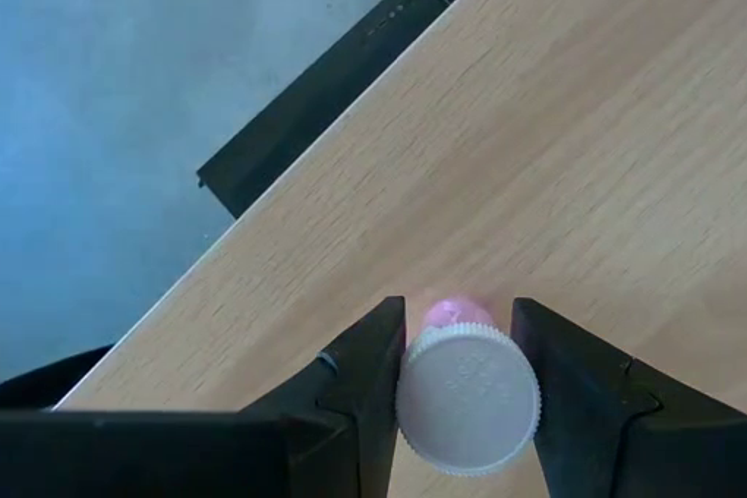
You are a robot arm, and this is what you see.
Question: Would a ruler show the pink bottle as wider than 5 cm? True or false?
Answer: false

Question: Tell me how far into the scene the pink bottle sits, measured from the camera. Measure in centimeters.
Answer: 8.4 cm

